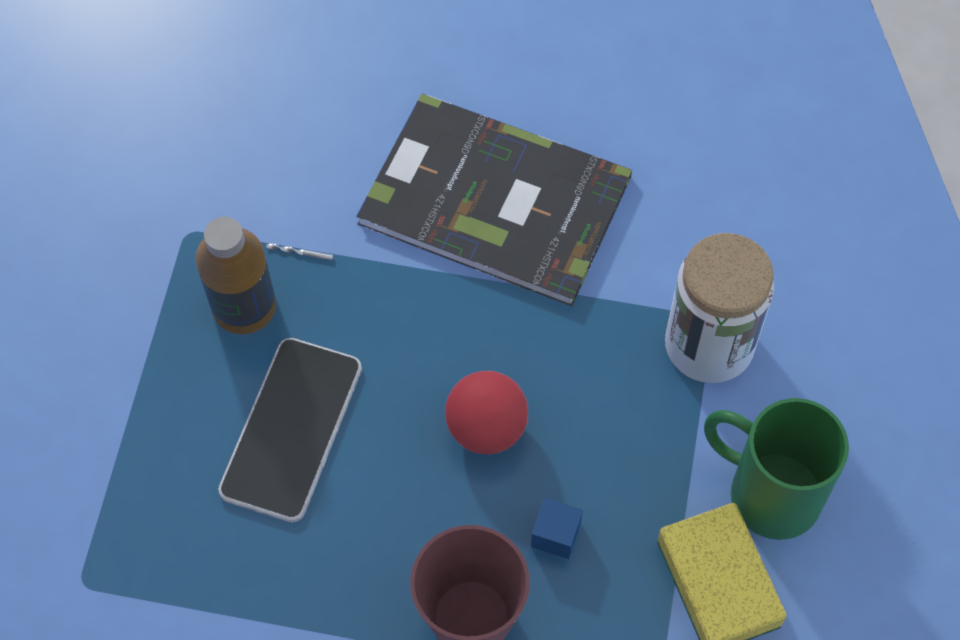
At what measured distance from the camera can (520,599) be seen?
4.190 ft

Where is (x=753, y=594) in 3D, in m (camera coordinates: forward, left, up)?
(1.322, -0.209, -0.210)

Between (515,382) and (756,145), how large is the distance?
333 mm

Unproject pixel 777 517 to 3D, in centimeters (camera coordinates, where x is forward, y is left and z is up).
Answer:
(133.0, -22.9, -15.2)

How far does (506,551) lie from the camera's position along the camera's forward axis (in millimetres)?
1288

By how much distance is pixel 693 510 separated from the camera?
4.543ft

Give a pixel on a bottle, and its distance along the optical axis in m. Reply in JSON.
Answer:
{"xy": [235, 277], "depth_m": 1.372}

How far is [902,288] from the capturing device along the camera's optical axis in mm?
1471

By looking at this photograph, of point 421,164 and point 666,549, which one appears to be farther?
point 421,164

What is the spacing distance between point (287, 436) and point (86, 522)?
173 millimetres

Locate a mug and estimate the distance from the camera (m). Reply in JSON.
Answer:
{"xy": [789, 456], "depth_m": 1.398}

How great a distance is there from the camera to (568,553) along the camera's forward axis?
4.446 ft

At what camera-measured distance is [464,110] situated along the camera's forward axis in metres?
1.53

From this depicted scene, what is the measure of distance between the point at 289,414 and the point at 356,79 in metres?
0.34

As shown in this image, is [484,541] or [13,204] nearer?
[484,541]

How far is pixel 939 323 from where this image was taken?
145.6cm

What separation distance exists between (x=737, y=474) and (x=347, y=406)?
32.2 cm

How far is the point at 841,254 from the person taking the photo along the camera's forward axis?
1485 mm
